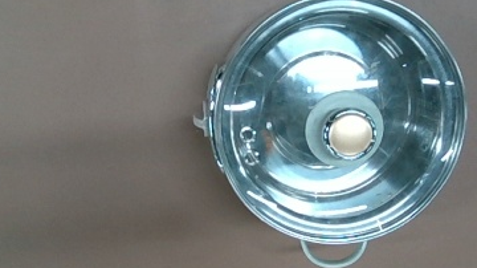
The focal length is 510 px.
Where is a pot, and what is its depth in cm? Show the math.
Pixel: (331, 121)
Opposite edges: (248, 207), (428, 26)
Apparent size = √((428 − 248)² + (207 − 26)²) = 255 px
Physical size ≈ 24.4 cm
Depth = focal length × physical size / apparent size = 510 × 24.4 / 255 = 48.8 cm
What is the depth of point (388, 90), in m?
0.564
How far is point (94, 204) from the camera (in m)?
0.644
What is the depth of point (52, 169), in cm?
63.3
